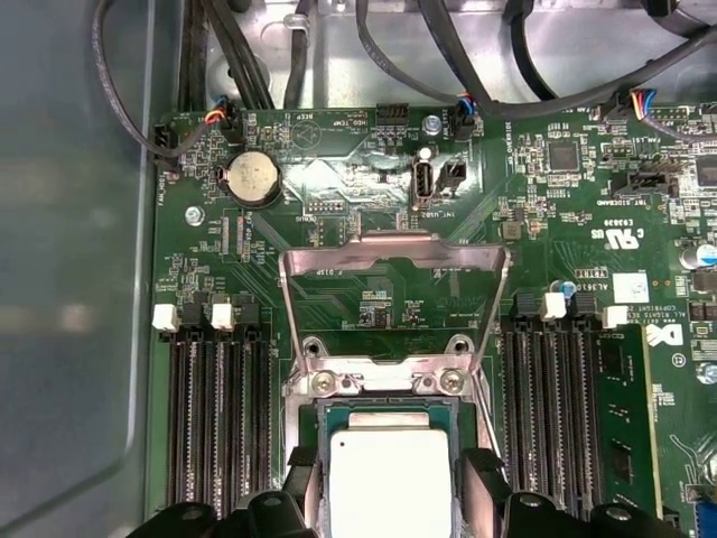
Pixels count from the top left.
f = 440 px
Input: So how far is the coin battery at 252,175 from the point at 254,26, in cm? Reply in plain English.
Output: Close to 8.4 centimeters.
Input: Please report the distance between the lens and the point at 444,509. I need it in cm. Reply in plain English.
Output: Somewhere near 15.3 centimeters.
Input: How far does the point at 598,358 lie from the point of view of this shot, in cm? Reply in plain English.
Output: Its depth is about 15.8 centimeters.
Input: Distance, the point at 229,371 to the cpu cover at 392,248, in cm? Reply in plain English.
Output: Just about 8.8 centimeters.
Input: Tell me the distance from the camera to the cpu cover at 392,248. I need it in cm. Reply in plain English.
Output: It's roughly 11.3 centimeters from the lens.
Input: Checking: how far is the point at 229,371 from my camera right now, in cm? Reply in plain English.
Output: It's about 16.4 centimeters away.
